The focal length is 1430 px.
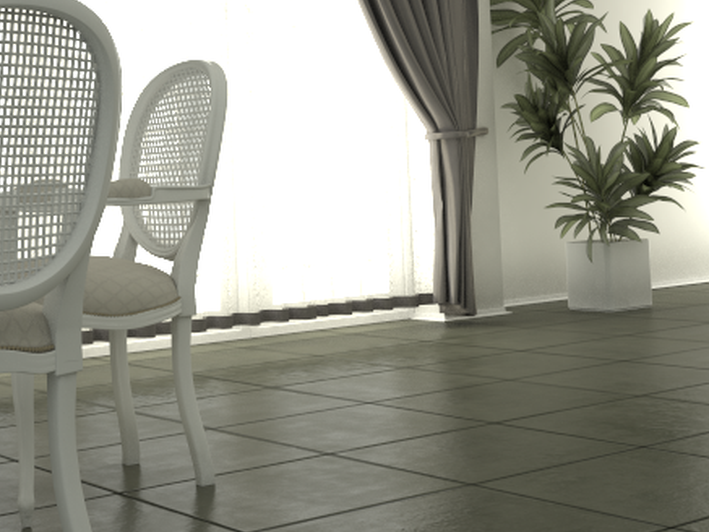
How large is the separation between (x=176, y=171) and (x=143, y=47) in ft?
8.45

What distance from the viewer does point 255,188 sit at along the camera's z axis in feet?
21.3

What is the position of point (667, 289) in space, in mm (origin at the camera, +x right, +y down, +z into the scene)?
(1860, 138, 8493)

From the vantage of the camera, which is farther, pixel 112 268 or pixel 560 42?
pixel 560 42

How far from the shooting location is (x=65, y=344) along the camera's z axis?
2530mm

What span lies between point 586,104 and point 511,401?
3.99 metres

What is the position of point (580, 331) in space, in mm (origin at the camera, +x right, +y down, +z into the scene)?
(1020, 294, 6492)

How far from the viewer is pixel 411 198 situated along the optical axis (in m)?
7.01

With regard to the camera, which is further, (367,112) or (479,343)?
(367,112)

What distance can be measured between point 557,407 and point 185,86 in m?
1.56

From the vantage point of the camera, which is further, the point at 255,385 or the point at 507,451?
the point at 255,385

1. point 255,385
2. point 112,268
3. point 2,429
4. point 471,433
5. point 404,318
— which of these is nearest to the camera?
point 112,268

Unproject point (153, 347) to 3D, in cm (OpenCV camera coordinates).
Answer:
(-91, 36, 660)

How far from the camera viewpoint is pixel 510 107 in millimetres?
7534

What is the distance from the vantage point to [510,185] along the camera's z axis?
792cm

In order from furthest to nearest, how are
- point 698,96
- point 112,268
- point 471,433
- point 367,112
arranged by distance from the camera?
point 698,96 → point 367,112 → point 471,433 → point 112,268

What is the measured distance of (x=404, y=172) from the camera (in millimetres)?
7012

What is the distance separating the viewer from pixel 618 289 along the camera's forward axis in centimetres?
733

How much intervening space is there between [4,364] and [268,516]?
94 cm

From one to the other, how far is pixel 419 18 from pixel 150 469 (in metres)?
3.52

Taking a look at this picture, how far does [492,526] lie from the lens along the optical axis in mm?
3006

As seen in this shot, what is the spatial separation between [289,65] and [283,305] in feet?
3.64

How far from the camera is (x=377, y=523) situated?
309 centimetres
